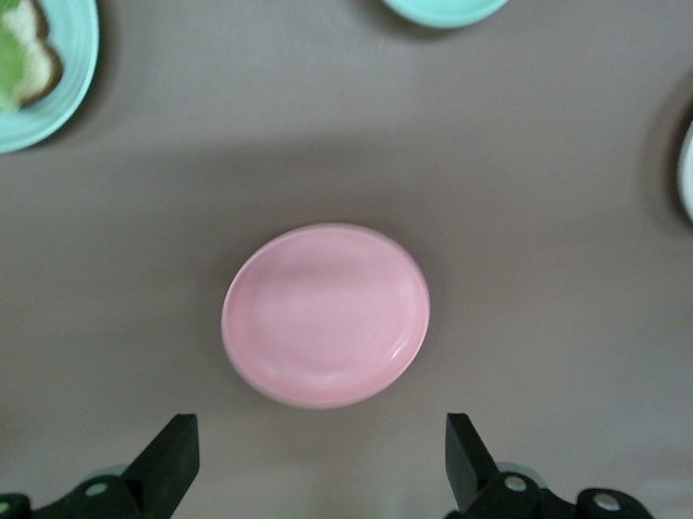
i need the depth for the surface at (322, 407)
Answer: 17.5 inches
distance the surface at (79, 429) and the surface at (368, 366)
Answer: 12.2 inches
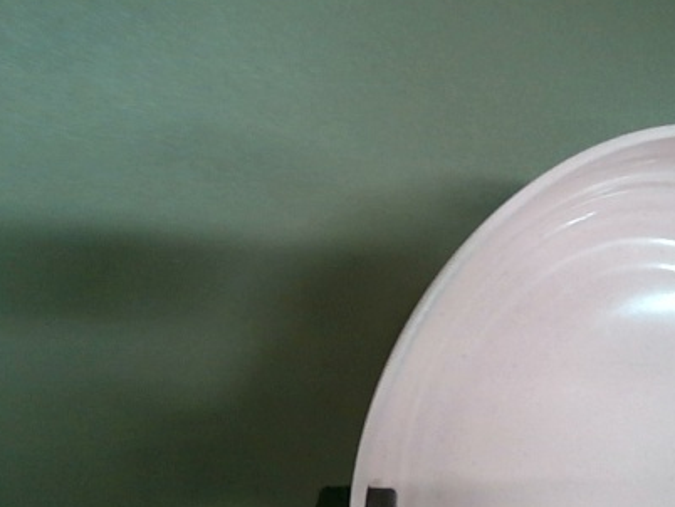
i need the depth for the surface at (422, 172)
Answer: 10.5 inches
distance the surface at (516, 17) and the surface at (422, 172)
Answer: 3.0 inches
